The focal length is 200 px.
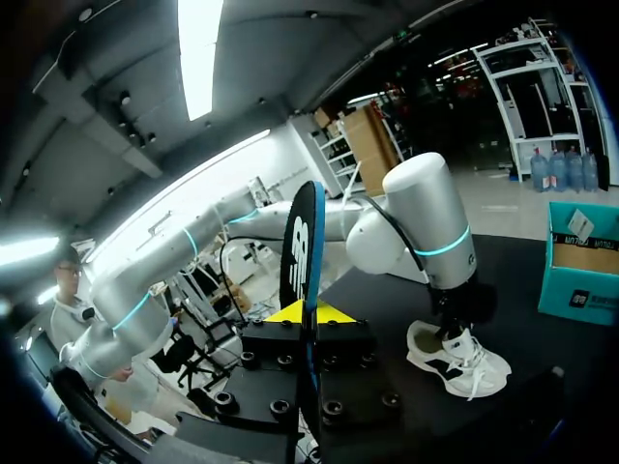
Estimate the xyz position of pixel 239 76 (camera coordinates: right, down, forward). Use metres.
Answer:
(-1.292, -2.726, 2.787)

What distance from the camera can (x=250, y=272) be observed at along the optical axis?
12.367 feet

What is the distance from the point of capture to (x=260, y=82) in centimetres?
337.1

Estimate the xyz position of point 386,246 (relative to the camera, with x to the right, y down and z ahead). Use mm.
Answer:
(111, 26, 287)

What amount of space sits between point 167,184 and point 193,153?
3.098ft

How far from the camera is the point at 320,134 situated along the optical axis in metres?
5.107

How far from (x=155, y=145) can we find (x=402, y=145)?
188.93 inches

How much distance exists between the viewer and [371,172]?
3.579 m

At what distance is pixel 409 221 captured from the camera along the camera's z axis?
0.792ft

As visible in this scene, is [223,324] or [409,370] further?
[223,324]

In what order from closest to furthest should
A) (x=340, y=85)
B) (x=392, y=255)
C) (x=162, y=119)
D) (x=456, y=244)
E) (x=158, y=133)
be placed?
(x=456, y=244), (x=392, y=255), (x=162, y=119), (x=158, y=133), (x=340, y=85)

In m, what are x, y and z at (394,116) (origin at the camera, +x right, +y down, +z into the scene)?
(1.404, -1.888, 2.895)

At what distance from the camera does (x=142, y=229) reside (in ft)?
11.820

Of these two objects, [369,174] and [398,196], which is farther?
[369,174]

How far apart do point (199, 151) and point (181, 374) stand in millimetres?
4411

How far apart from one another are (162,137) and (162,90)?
145.3cm

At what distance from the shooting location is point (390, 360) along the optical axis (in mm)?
427

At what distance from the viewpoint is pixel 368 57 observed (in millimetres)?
2677

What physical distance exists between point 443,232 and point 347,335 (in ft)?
0.701

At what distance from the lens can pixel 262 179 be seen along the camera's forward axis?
462.4cm

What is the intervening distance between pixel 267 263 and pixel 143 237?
10.262 feet

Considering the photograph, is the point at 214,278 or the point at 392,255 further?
the point at 214,278

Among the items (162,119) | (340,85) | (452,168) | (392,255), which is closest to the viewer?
(392,255)
